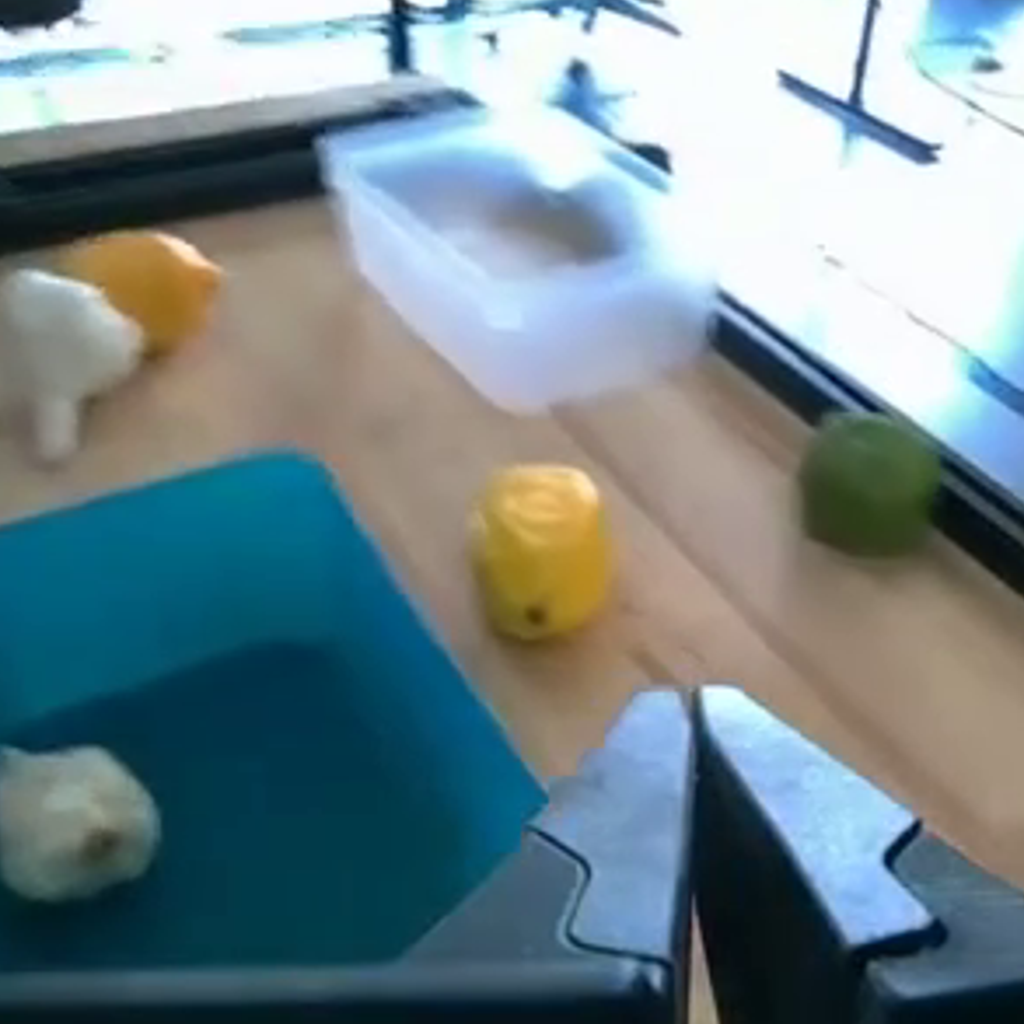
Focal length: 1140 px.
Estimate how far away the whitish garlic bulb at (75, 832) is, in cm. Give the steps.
Real size ≈ 3.6 cm
Opposite edges: (72, 750), (78, 896)
Size in pixels = √((78 − 72)² + (896 − 750)²) = 146 px
Distance = focal length × real size ÷ size in pixels = 1140 × 3.6 ÷ 146 = 28.1 cm
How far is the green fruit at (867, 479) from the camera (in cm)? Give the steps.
Real size ≈ 5.1 cm
Opposite edges: (860, 555), (874, 416)
Size in pixels = √((874 − 860)² + (555 − 416)²) = 140 px
Distance = focal length × real size ÷ size in pixels = 1140 × 5.1 ÷ 140 = 41.5 cm
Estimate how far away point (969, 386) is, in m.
2.188
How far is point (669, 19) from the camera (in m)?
3.524
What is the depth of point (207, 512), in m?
0.340
